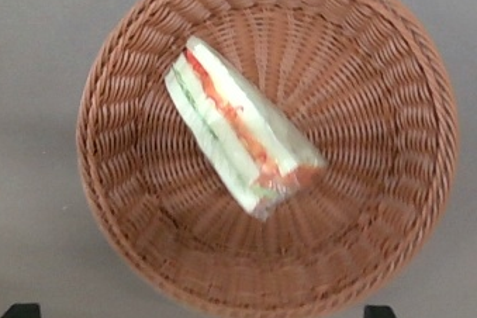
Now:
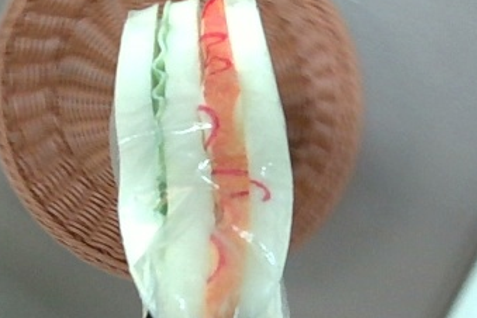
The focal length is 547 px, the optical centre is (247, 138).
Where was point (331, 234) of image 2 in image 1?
[450, 208]
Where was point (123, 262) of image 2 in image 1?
[272, 309]
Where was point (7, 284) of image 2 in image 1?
out of view
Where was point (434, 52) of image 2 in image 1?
out of view
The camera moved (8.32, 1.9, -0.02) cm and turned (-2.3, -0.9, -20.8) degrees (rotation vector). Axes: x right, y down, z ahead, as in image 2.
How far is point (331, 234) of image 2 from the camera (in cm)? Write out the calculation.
Match in image 1: (450, 208)
Lens distortion: small
Without the rotation = (450, 208) rotated by (2.3, 0.9, 20.8) degrees = (424, 255)
Parallax in x = 424 - 331 = 93 px
Pixels from centre = 424 - 247 = 177 px
Depth = (focal length * move right - pixels from centre * move ahead) / parallax = (547 * 8.32 - 177 * (-0.02)) / 93 = (4551.04 - (-3.54)) / 93 = 4554.58 / 93 = 49.0 cm
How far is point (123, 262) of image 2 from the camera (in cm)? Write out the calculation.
Match in image 1: (272, 309)
Lens distortion: small
Without the rotation = (272, 309) rotated by (2.3, 0.9, 20.8) degrees = (222, 285)
Parallax in x = 222 - 123 = 99 px
Pixels from centre = 222 - 247 = -25 px
Depth = (focal length * move right - pixels from centre * move ahead) / parallax = (547 * 8.32 - (-25) * (-0.02)) / 99 = (4551.04 - 0.5) / 99 = 4550.54 / 99 = 46.0 cm
